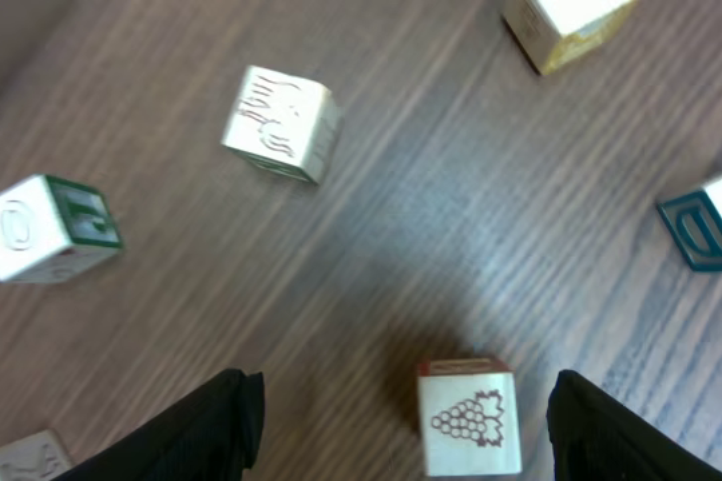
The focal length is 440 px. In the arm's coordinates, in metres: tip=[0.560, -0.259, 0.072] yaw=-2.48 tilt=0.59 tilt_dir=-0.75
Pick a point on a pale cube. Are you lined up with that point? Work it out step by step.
Pale cube: at (32, 458)
Going straight down, the gripper lands at: (405, 352)
Error right in the picture ≈ -0.140 m
Error up in the picture ≈ -0.042 m
Picture right, in the arm's axes = (cos(yaw), sin(yaw)) = (cos(-2.48), sin(-2.48)) = (-0.789, -0.614)
Picture up, in the arm's axes = (-sin(yaw), cos(yaw)) = (0.614, -0.789)
Move = error right × picture right + error up × picture up = -0.140 × (-0.789, -0.614) + (-0.042) × (0.614, -0.789) = (0.085, 0.119) m
Goal = tip + move = (0.560, -0.259) + (0.085, 0.119) = (0.645, -0.140) m
Distance to move = √(0.085² + 0.119²) = 0.146 m
Lined up (within 0.02 m)? 0.146 ≥ 0.02, so no
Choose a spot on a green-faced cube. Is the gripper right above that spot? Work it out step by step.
Green-faced cube: at (44, 229)
Going straight down, the gripper lands at: (405, 352)
Error right in the picture ≈ -0.127 m
Error up in the picture ≈ 0.043 m
Picture right, in the arm's axes = (cos(yaw), sin(yaw)) = (cos(-2.48), sin(-2.48)) = (-0.789, -0.614)
Picture up, in the arm's axes = (-sin(yaw), cos(yaw)) = (0.614, -0.789)
Move = error right × picture right + error up × picture up = -0.127 × (-0.789, -0.614) + 0.043 × (0.614, -0.789) = (0.127, 0.044) m
Goal = tip + move = (0.560, -0.259) + (0.127, 0.044) = (0.687, -0.215) m
Distance to move = √(0.127² + 0.044²) = 0.134 m
Lined up (within 0.02 m)? 0.134 ≥ 0.02, so no
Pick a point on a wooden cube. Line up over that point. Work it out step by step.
Wooden cube: at (465, 388)
Going straight down, the gripper lands at: (405, 352)
Error right in the picture ≈ 0.021 m
Error up in the picture ≈ -0.006 m
Picture right, in the arm's axes = (cos(yaw), sin(yaw)) = (cos(-2.48), sin(-2.48)) = (-0.789, -0.614)
Picture up, in the arm's axes = (-sin(yaw), cos(yaw)) = (0.614, -0.789)
Move = error right × picture right + error up × picture up = 0.021 × (-0.789, -0.614) + (-0.006) × (0.614, -0.789) = (-0.020, -0.008) m
Goal = tip + move = (0.560, -0.259) + (-0.020, -0.008) = (0.540, -0.267) m
Distance to move = √((-0.020)² + (-0.008)²) = 0.022 m
Lined up already (within 0.02 m)? 0.022 ≥ 0.02, so no
